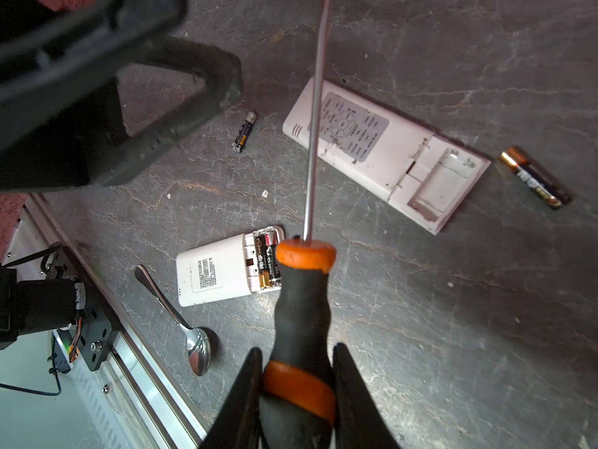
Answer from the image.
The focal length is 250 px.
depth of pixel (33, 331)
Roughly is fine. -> ~29 cm.
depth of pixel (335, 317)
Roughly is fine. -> ~21 cm.
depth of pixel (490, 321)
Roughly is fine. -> ~17 cm.
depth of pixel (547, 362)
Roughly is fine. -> ~15 cm.
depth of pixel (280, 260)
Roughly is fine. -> ~8 cm.
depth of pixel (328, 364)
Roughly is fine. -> ~7 cm.
